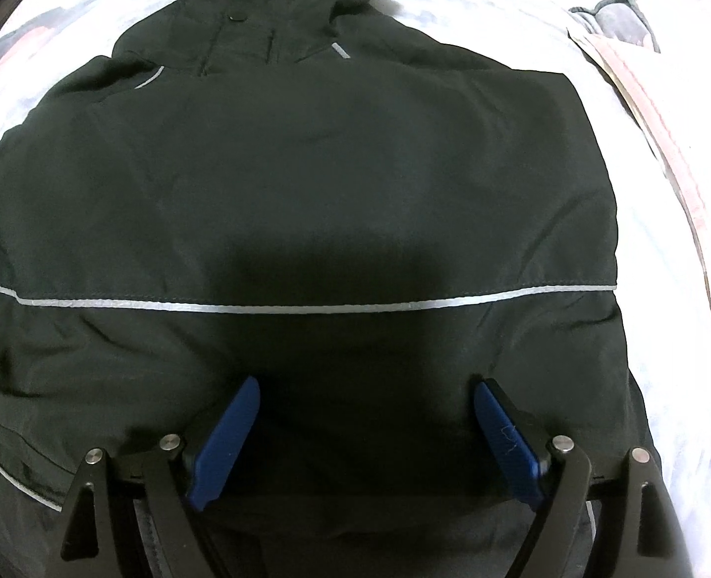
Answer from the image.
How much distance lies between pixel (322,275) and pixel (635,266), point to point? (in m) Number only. 0.182
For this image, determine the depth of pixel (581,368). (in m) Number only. 0.111
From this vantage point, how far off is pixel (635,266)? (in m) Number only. 0.129
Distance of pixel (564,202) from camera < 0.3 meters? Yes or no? yes
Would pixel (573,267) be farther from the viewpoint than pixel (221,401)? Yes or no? yes
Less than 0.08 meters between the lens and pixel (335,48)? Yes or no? no
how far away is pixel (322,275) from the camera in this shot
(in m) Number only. 0.107
